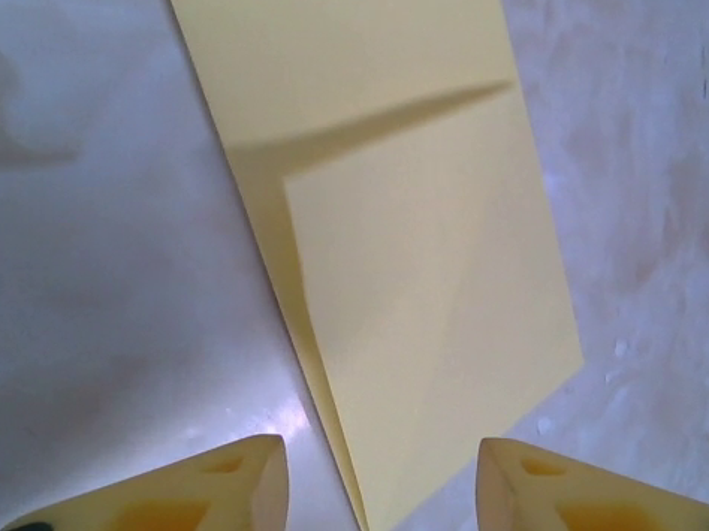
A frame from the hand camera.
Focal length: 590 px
Is it an upward or downward move in the gripper's image to point at the yellow paper at pixel (338, 8)?
a. up
b. down
a.
Do I correct left or right to get aligned with the yellow paper at pixel (338, 8)?
a. left
b. right
a.
From the fingertips, how far forward (along the gripper axis) is the yellow paper at pixel (338, 8)?
a. 0.082 m
b. 0.041 m
a.
